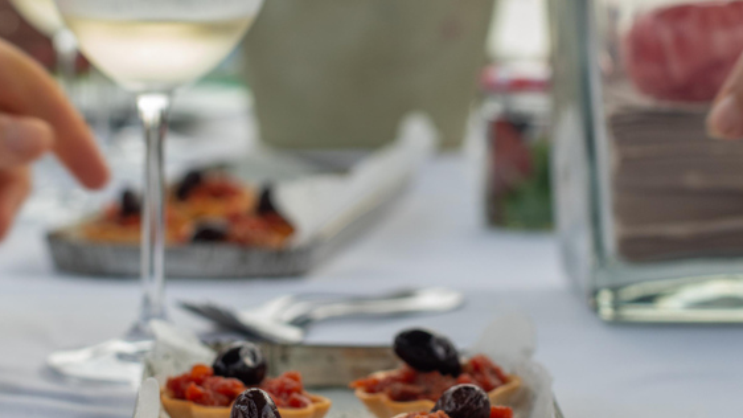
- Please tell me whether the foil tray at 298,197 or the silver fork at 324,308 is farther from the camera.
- The foil tray, I'd say.
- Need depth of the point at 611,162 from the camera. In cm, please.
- About 78.9 cm from the camera.
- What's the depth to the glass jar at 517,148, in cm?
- Estimated at 101.7 cm.
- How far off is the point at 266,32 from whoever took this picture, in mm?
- Around 1340 mm.
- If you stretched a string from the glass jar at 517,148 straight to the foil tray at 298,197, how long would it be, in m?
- Roughly 0.140 m in a straight line.
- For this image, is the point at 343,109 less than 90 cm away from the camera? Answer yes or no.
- no
